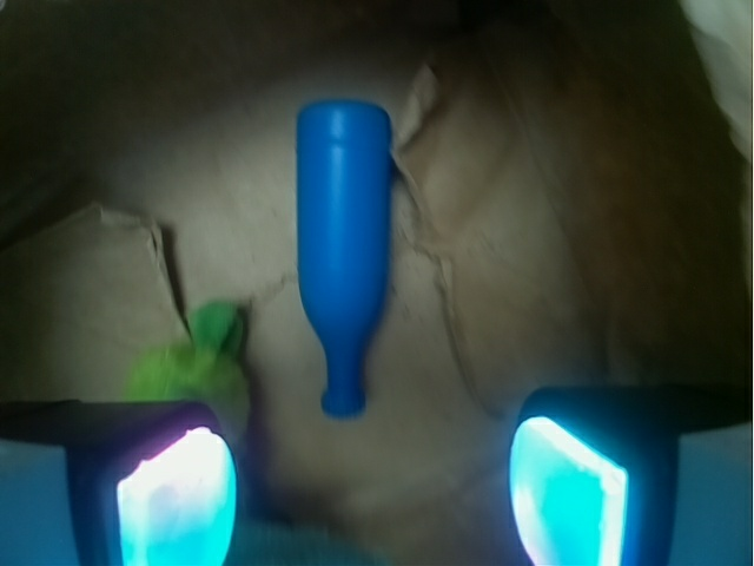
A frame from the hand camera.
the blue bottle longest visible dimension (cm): 11.3
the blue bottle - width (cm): 3.3
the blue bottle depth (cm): 13.3
